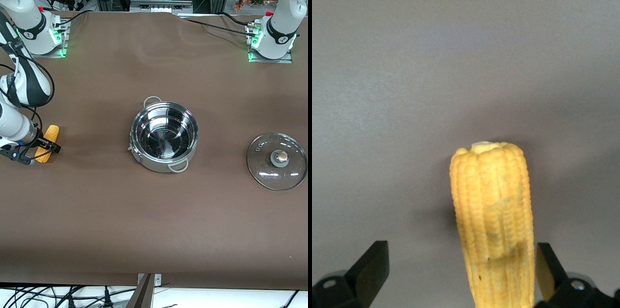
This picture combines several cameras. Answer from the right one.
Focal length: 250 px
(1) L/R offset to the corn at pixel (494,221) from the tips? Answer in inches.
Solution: right by 0.7 inches
